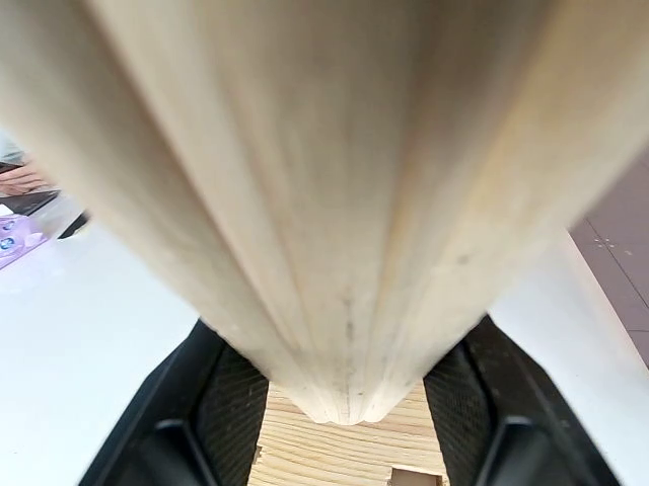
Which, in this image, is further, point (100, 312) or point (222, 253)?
point (100, 312)

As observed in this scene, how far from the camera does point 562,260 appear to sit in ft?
1.222

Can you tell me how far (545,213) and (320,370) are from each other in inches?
2.10

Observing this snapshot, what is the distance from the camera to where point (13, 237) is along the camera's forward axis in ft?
1.826

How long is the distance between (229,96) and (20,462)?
43.1 centimetres

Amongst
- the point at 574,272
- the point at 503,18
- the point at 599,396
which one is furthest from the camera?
the point at 574,272

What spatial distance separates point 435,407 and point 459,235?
0.155 feet

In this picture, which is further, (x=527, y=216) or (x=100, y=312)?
(x=100, y=312)

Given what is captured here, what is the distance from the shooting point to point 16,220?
56.9 centimetres

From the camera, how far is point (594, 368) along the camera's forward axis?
272 millimetres

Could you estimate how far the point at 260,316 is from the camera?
0.060 m

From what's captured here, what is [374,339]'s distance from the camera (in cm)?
6.3

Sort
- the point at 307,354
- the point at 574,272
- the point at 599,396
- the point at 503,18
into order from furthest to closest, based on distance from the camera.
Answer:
the point at 574,272, the point at 599,396, the point at 307,354, the point at 503,18

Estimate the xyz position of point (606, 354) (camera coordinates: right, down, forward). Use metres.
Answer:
(0.249, 0.084, 0.280)

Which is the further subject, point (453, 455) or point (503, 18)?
point (453, 455)

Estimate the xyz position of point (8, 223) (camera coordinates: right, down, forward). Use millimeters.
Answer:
(-597, -73, 556)

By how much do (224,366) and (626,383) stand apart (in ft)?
1.126

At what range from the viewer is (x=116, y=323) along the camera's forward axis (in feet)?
1.337

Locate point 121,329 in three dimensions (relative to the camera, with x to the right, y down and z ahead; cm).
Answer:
(-27.6, 8.6, 39.8)

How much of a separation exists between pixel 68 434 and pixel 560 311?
51.1 centimetres

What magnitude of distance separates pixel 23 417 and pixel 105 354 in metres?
0.092

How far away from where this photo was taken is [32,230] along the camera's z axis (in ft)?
1.923

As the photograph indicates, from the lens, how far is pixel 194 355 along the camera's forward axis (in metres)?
0.063
